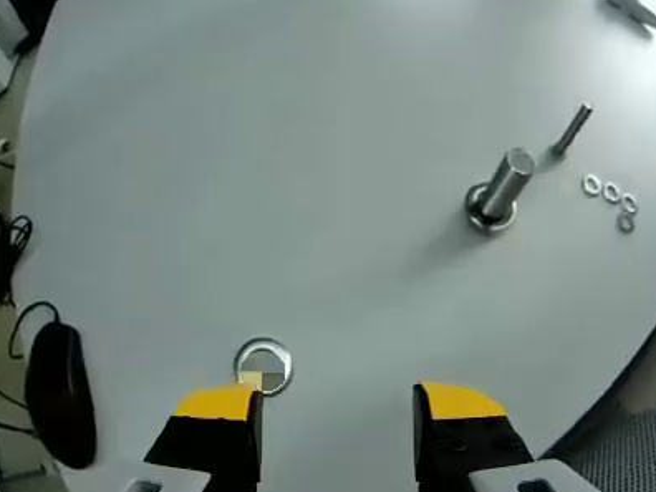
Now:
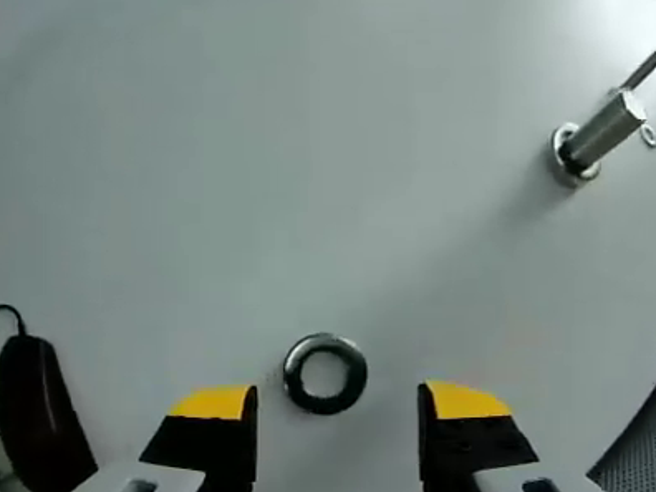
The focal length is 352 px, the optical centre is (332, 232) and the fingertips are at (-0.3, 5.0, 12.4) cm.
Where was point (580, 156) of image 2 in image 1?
[490, 210]
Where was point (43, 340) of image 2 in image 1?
[73, 328]
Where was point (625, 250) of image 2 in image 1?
[548, 292]
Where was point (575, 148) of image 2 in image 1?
[485, 203]
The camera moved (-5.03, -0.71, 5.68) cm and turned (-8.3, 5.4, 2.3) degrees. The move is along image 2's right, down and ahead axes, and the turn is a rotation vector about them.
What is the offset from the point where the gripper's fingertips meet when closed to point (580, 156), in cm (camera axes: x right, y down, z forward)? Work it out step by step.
In image 1: (490, 210)
Lens distortion: too large to triangulate
Depth ≈ 14.2 cm
Right of the camera ≈ 12.5 cm
Down from the camera ≈ -3.8 cm
From the fingertips = (right, down, depth) - fingertips = (12.5, -3.8, 14.2) - (-0.3, 5.0, 12.4) = (12.8, -8.8, 1.8) cm
Between the fingers? no
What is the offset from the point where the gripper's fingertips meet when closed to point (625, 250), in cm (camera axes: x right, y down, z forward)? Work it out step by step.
In image 1: (548, 292)
Lens distortion: too large to triangulate
Depth ≈ 15.4 cm
Right of the camera ≈ 17.3 cm
Down from the camera ≈ 1.1 cm
From the fingertips = (right, down, depth) - fingertips = (17.3, 1.1, 15.4) - (-0.3, 5.0, 12.4) = (17.6, -3.9, 3.0) cm
Between the fingers? no
